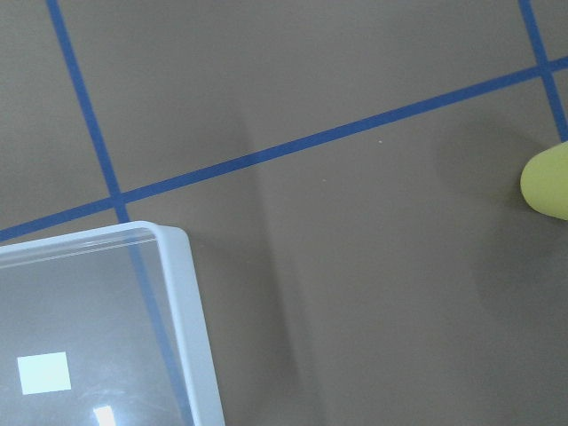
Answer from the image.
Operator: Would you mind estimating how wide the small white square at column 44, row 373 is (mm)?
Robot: 43
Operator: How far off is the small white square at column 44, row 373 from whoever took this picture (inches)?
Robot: 14.6
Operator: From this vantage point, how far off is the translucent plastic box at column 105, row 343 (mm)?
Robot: 371
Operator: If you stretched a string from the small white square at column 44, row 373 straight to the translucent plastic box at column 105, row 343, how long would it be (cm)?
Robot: 6.1
